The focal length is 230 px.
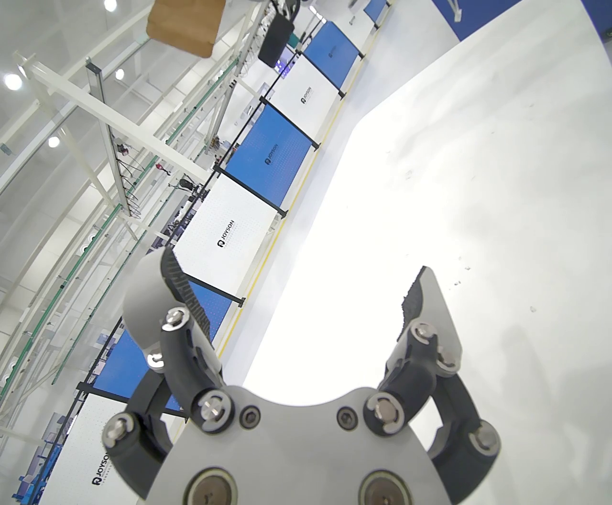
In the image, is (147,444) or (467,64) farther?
(467,64)

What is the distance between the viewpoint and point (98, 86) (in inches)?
118.60

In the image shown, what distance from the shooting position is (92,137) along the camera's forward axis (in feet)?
12.304

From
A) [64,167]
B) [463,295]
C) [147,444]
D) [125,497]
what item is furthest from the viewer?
[64,167]

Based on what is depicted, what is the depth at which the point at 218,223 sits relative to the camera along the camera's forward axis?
294.0 cm

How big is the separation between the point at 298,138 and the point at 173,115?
121.58 inches

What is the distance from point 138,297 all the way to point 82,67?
16.047 ft

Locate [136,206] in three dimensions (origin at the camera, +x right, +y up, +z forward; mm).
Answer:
(-3404, 1095, 4723)

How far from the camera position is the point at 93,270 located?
446.0cm

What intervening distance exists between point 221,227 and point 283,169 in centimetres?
133.7

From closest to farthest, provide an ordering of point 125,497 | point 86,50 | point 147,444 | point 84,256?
point 147,444, point 125,497, point 86,50, point 84,256

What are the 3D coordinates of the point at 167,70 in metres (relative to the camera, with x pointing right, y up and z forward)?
(-2.665, 3.853, 4.433)

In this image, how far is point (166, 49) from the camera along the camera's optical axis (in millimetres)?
4220

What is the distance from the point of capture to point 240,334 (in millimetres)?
2525

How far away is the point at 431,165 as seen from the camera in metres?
0.395

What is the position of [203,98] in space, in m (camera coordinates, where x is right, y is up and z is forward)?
(-2.120, 3.616, 5.022)

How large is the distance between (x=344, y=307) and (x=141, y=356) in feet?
9.045

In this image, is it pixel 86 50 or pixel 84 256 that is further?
pixel 84 256

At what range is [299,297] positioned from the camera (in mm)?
537

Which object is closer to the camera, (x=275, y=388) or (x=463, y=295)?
(x=463, y=295)

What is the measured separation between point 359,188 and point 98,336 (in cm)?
543.7

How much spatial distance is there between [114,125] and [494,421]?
3831mm

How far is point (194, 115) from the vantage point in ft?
16.252
